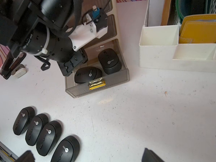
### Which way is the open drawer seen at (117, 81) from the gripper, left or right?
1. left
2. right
2

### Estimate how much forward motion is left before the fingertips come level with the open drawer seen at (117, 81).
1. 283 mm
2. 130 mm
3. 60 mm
1

